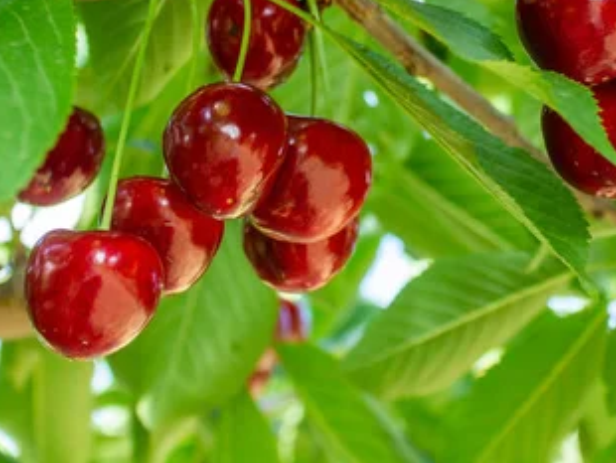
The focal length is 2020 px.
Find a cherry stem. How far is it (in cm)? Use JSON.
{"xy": [132, 100], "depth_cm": 37.1}
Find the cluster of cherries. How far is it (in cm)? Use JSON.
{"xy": [203, 185], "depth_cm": 35.3}
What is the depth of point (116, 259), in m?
0.346
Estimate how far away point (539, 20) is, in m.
0.352
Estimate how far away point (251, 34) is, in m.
0.395
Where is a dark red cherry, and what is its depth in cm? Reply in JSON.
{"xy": [92, 291], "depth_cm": 34.2}
